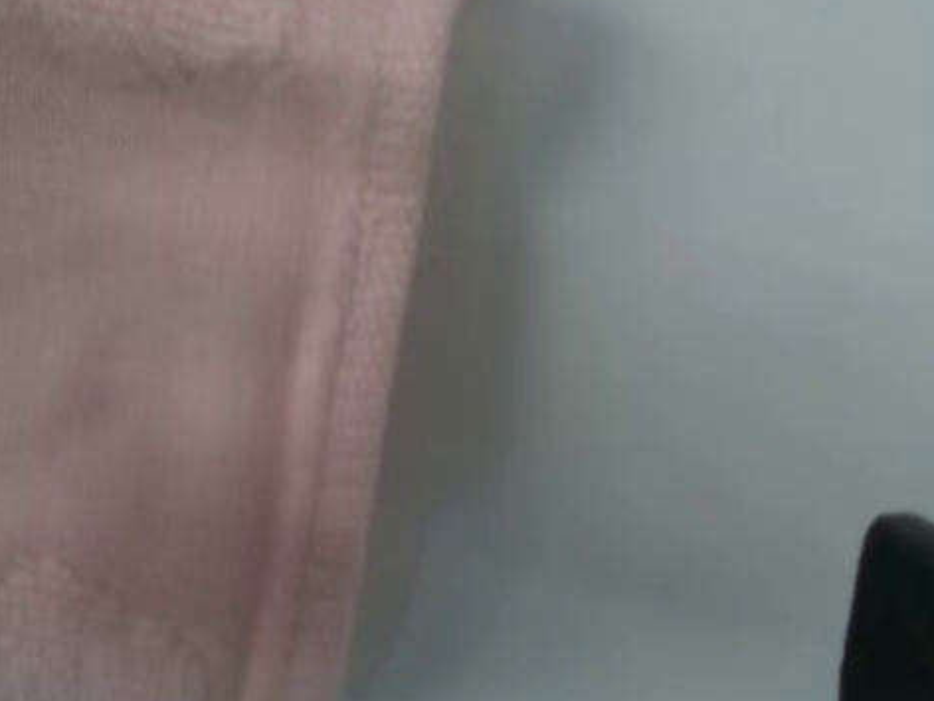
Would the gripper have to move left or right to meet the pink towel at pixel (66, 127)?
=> Left
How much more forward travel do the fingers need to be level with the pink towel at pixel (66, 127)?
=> About 3.8 cm
